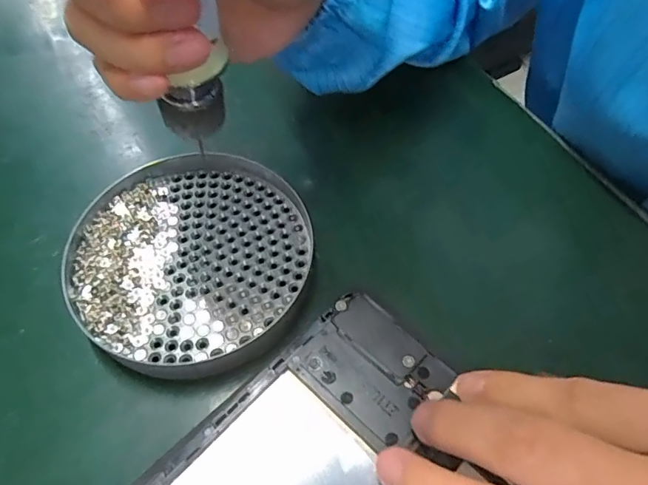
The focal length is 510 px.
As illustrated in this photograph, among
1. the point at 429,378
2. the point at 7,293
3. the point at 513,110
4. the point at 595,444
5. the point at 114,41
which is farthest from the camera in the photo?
the point at 513,110

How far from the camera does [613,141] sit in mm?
256

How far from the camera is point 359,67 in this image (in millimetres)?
261

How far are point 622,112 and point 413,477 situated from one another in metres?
0.191

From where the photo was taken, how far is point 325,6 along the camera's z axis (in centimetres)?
21.5

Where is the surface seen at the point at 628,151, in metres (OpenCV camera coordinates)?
(0.150, -0.045, 0.250)

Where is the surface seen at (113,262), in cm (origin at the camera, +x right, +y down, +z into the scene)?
(-10.0, 0.9, 24.0)

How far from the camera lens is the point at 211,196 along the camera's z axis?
26.4 cm

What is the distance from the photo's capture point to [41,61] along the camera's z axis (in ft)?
1.108

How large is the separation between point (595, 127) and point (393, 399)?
18.0 cm

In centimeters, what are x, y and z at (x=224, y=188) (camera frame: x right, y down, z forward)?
(-5.2, -2.9, 26.7)

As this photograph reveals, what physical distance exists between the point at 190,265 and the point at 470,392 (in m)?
0.138

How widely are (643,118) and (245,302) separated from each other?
0.197 m

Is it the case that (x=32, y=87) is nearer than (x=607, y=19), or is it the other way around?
(x=607, y=19)

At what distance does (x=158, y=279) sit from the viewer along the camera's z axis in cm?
23.8

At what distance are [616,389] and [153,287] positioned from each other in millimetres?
188

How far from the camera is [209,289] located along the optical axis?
0.236 meters

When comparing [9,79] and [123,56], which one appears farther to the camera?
[9,79]

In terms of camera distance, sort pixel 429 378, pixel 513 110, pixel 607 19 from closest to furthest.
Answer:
pixel 429 378
pixel 607 19
pixel 513 110

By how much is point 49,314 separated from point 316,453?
147mm

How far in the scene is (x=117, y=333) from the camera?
8.77 inches

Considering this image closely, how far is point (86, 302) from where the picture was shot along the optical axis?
22.8 cm

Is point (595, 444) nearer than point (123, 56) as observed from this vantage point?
Yes
